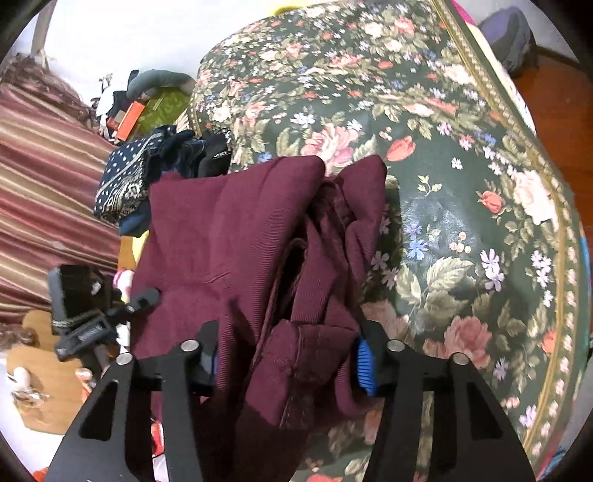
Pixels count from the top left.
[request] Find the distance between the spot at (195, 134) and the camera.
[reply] That's 45.8cm.
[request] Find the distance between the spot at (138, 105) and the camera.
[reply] That's 97.8cm.
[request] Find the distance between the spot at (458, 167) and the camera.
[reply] That's 12.4cm.
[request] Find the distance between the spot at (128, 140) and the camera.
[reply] That's 112.9cm.
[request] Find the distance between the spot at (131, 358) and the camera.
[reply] That's 6.4cm.
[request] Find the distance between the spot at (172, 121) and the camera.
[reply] That's 122.3cm.
